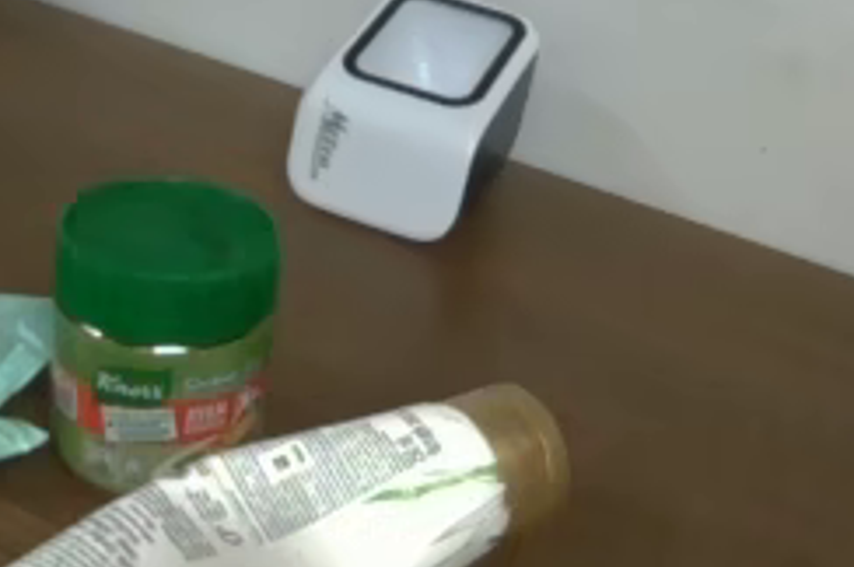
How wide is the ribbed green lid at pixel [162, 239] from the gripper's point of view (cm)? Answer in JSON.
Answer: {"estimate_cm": 6.2}
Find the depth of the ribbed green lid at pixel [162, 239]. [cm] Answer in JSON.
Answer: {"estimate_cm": 33.6}
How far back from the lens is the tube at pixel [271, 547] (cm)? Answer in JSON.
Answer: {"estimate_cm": 30.0}
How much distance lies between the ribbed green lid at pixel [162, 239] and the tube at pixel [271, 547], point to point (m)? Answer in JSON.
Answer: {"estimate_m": 0.098}
